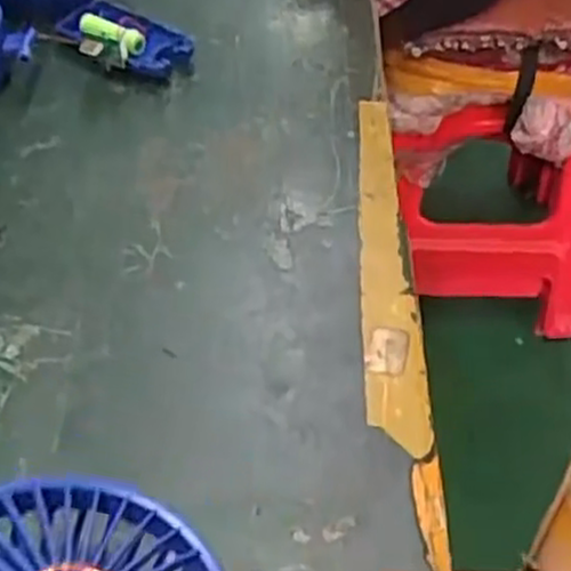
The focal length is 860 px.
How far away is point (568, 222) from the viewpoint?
115.7 cm

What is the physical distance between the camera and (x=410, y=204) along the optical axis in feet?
3.761

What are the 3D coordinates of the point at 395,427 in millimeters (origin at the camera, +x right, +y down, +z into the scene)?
(49, 63, 384)

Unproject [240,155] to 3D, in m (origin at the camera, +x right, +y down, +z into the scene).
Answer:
(-0.026, -0.076, 0.503)

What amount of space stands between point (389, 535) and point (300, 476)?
45mm

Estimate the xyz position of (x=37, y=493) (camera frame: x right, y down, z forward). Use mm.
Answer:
(-70, 59, 249)

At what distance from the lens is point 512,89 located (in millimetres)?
1009

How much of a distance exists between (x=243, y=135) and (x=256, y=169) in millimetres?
30

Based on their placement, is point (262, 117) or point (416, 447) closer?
point (416, 447)

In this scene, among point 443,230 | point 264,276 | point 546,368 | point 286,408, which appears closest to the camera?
point 286,408

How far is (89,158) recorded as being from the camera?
50.3cm

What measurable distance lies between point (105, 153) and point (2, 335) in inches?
5.27

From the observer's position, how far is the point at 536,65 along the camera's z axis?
989 mm

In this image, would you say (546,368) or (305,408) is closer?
(305,408)

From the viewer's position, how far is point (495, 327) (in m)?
1.277

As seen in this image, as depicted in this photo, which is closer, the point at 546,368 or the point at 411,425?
the point at 411,425

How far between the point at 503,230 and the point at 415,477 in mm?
846

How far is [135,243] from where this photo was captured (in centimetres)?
45.9

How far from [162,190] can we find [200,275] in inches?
2.60

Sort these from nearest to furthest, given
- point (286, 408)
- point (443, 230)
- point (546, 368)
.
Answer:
point (286, 408) < point (443, 230) < point (546, 368)

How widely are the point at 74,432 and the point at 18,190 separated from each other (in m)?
0.163

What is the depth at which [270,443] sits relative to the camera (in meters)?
0.382

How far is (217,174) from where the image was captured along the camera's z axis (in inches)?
19.46
